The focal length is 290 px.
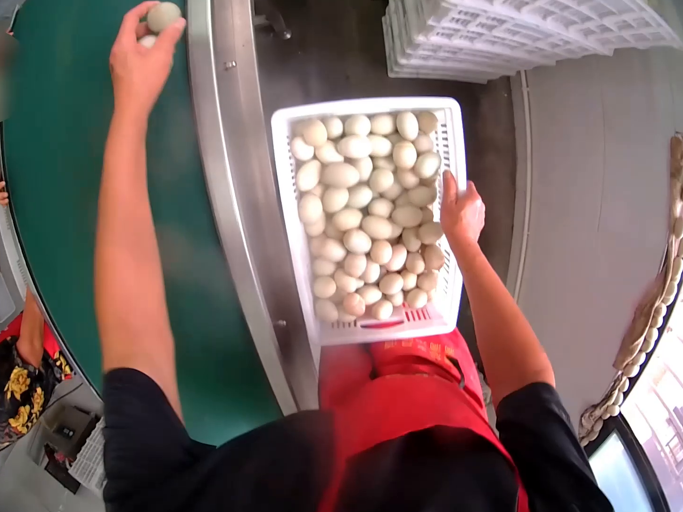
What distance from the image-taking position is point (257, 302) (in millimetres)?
449

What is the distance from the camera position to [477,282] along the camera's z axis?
41.9 centimetres

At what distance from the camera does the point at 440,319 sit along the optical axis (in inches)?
23.85

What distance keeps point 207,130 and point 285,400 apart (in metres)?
0.515

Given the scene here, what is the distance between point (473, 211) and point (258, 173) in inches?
16.86

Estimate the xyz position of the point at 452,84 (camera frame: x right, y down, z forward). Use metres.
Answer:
(0.491, -0.764, 1.051)

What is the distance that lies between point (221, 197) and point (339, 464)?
361 mm

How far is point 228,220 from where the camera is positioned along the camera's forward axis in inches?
15.39

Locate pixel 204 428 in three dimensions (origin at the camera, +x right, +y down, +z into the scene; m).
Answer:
(-0.392, 0.490, 0.652)

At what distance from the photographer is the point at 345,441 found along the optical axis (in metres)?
0.251

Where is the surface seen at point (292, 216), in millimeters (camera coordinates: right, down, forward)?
(-89, -72, 520)

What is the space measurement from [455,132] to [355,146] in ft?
0.590

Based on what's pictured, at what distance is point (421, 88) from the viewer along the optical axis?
3.460 ft

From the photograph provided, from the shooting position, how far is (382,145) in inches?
19.30

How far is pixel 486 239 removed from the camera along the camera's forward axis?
4.681 feet

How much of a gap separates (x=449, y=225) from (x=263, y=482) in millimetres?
449

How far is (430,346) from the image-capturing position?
1.942 ft

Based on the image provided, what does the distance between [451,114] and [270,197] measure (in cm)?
39.3
